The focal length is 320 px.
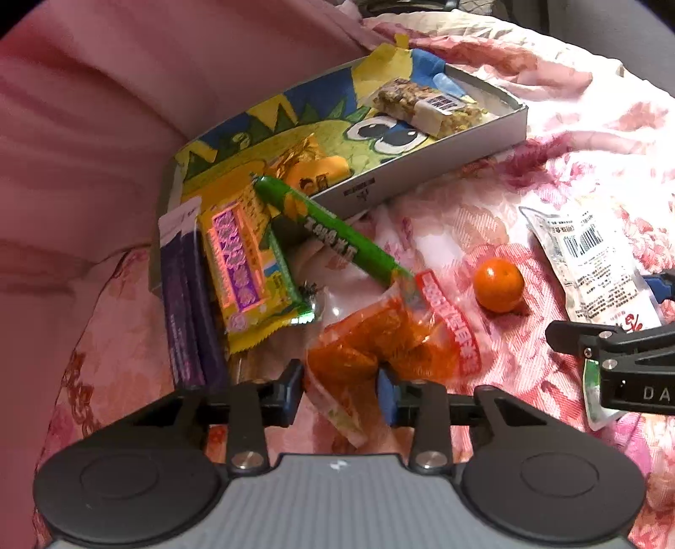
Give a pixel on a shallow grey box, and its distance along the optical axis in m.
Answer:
(422, 167), 0.214 m

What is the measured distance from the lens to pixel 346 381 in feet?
0.45

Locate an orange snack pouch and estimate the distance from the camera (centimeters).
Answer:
[380,351], 14.2 centimeters

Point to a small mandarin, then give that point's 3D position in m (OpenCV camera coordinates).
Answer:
(499, 285), at (0.093, -0.005, 0.167)

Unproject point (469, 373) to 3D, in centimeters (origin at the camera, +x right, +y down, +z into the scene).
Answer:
(7.0, 4.3, 15.6)

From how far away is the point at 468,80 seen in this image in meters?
0.25

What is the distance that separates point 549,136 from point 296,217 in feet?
0.84

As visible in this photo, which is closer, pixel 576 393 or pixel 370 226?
pixel 576 393

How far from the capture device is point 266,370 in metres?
0.19

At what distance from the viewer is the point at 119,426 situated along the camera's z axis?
0.201ft

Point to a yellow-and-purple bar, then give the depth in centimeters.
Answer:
[243,258], 18.9 centimeters

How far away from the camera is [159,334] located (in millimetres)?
228

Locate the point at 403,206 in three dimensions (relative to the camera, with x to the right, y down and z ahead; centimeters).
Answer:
(4.8, -6.7, 23.0)

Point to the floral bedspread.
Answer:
[464, 220]

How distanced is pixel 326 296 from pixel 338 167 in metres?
0.11

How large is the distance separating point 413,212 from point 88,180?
388 mm

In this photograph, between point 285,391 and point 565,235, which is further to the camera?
point 565,235

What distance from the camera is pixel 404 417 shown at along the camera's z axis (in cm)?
9.6

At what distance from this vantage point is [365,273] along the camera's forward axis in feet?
0.64

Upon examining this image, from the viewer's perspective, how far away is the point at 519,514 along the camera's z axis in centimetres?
3.9

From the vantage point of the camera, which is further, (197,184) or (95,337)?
(197,184)

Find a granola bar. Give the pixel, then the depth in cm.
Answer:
(426, 106), 23.2 cm
